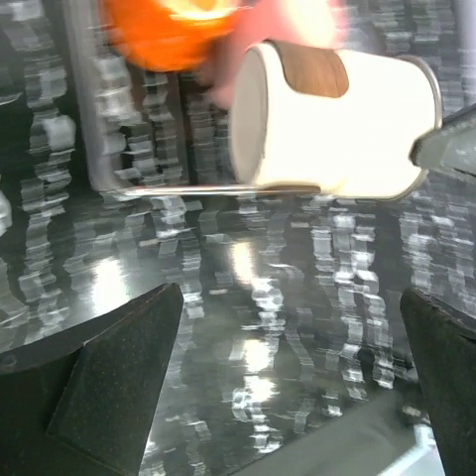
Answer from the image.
> Suppose one were moved onto the camera's line of sight to the other, both keeping their distances. Which of the beige cup or the orange mug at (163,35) would be blocked?
(a) the beige cup
(b) the orange mug
(b)
> If the camera faces along -z, as in OpenGL, which would have the larger z coordinate, the beige cup or the orange mug?
(a) the beige cup
(b) the orange mug
(a)
> To guide a person at the camera from the orange mug to the beige cup, do I say go right or left?
(a) left
(b) right
(b)
> Suppose a calibration error shifted a marker from the orange mug to the beige cup. In which direction is the shift, right or left?
(a) left
(b) right
(b)
